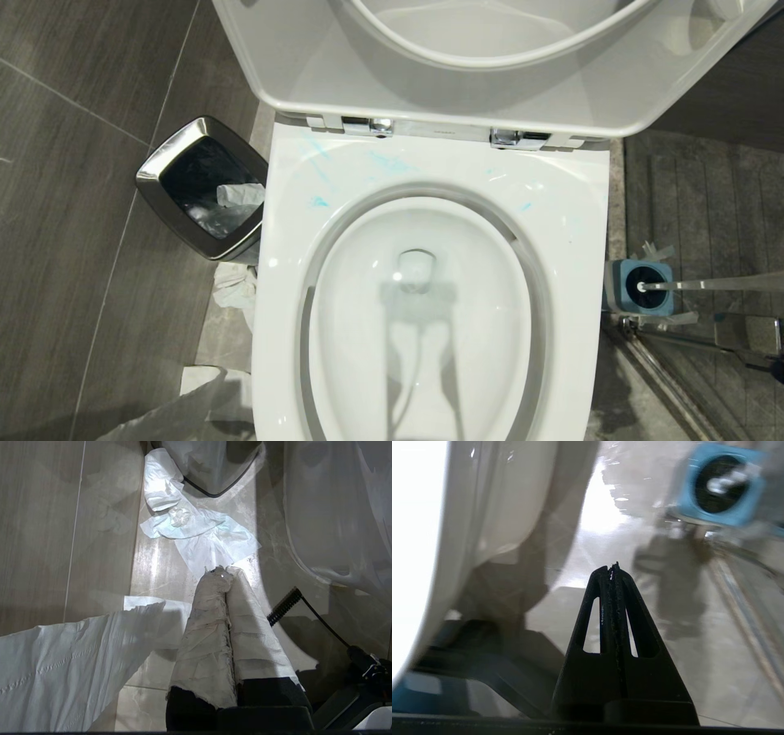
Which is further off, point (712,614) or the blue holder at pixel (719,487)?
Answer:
I think point (712,614).
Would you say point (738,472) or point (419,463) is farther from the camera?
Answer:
Looks like point (738,472).
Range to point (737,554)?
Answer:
0.400 m, roughly.
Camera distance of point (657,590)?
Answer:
About 0.570 m.
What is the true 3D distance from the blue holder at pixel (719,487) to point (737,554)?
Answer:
Approximately 0.109 m.
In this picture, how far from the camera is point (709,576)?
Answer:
About 0.553 m from the camera.
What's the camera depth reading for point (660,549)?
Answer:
I'd say 0.545 m.
